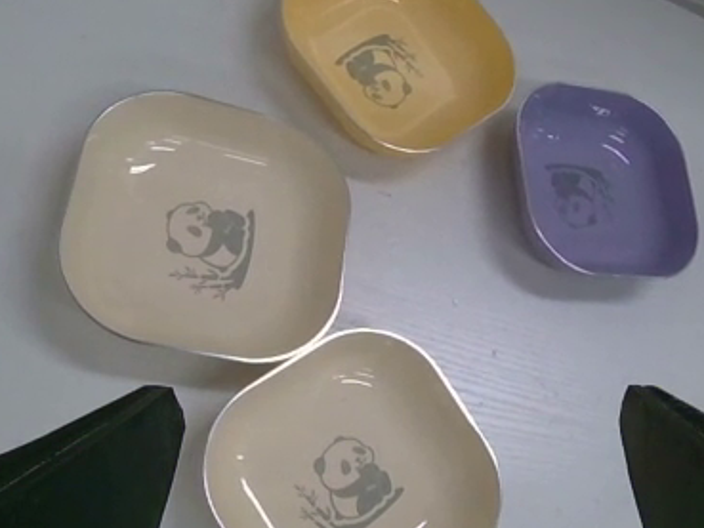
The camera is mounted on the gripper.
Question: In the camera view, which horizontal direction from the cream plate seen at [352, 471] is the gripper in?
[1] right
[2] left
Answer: 1

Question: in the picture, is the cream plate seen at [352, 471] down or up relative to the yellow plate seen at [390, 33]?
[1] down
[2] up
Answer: 1

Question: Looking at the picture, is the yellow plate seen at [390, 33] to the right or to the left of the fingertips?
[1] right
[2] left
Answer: 2

